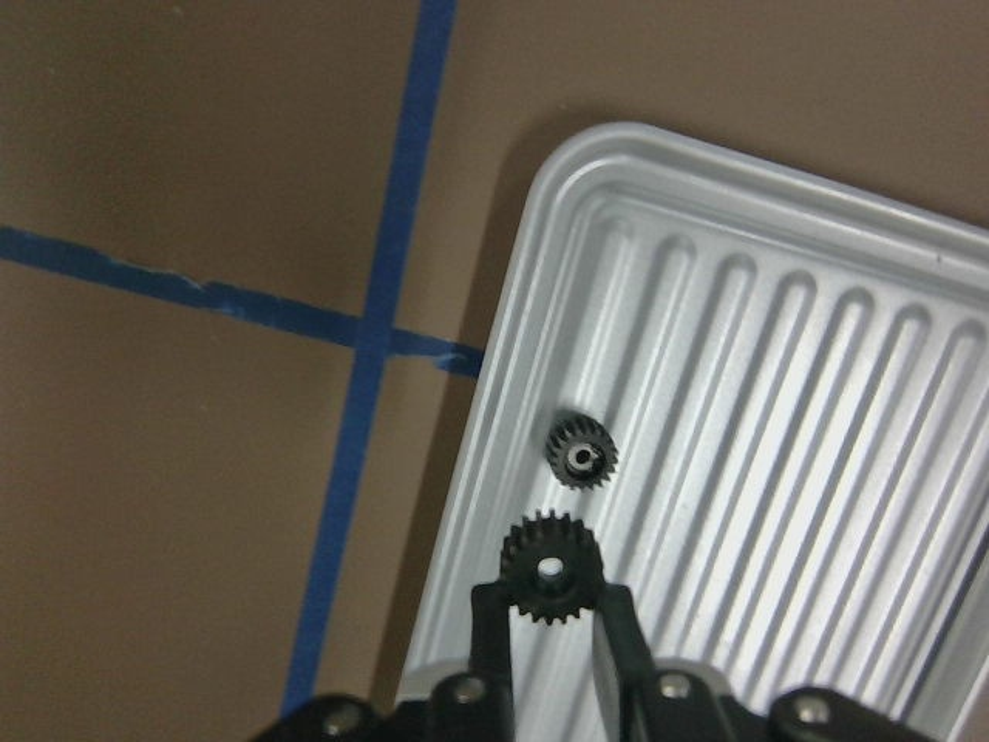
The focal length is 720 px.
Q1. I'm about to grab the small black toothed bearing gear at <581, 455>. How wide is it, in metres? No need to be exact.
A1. ~0.02 metres

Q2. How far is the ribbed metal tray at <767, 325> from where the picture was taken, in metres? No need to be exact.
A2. ~0.22 metres

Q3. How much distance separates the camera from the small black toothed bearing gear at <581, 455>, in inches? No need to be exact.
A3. ~9 inches

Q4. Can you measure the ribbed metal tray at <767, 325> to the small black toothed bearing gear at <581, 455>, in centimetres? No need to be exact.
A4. ~7 centimetres

